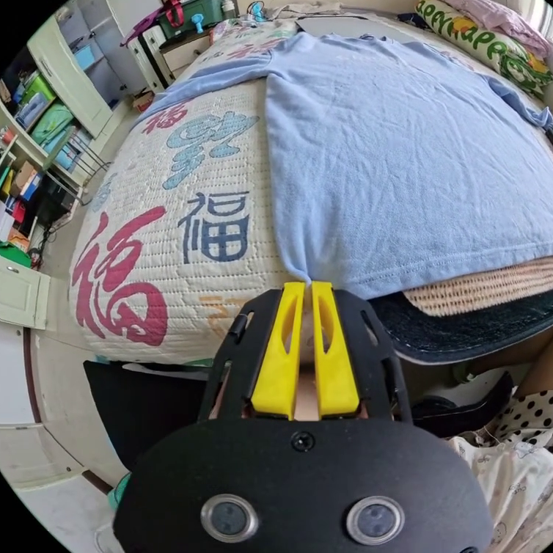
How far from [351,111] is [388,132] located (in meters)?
0.11

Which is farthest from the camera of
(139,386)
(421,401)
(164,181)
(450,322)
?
(421,401)

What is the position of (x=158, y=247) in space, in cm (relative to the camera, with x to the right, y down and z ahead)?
(-22.1, -5.3, 35.0)

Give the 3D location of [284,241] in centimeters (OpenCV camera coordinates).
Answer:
(1.2, -5.2, 30.3)

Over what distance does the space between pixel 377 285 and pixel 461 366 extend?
113.8cm

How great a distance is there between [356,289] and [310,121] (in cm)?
36.7

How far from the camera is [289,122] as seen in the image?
0.38 metres

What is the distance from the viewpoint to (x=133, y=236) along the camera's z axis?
1.193 ft

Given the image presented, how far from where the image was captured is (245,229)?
335 millimetres

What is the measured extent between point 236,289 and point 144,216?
26.7cm

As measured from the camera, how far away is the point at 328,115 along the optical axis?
1.183ft

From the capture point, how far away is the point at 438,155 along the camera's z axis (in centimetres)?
28.1

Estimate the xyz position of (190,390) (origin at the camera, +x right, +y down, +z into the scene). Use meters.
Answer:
(-0.263, 0.328, 0.527)

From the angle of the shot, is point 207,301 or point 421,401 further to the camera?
point 421,401

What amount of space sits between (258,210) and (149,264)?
8.70 inches

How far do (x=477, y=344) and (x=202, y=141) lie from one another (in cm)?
73.0

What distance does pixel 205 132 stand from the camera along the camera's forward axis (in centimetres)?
46.8

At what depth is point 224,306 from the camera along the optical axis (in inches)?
12.95

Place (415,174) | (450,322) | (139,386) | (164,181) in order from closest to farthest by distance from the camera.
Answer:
1. (450,322)
2. (415,174)
3. (164,181)
4. (139,386)

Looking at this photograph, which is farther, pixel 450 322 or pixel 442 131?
pixel 442 131

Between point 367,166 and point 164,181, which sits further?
point 164,181

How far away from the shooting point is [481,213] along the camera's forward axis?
0.23m

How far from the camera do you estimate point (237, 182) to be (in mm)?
381
